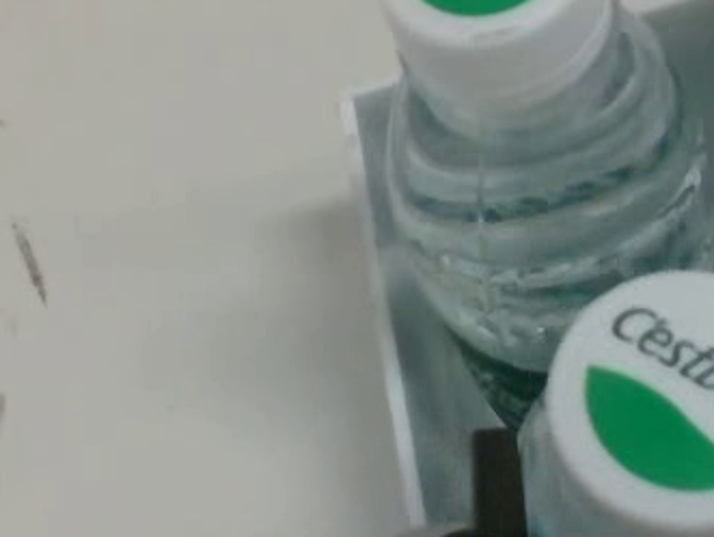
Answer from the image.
1. Find the distance between the spot at (359, 249) and the camera.
38.7 centimetres
2. What is the direct line distance between the spot at (80, 497) and the spot at (445, 108)?
22.4 centimetres
3. Is it the spot at (80, 497) or the spot at (22, 18) that's closer to the camera?
The spot at (80, 497)
4. Estimate depth: the spot at (158, 531).
36.7 centimetres
5. So how far away from us is the spot at (253, 341) in this picture?
38.3 centimetres
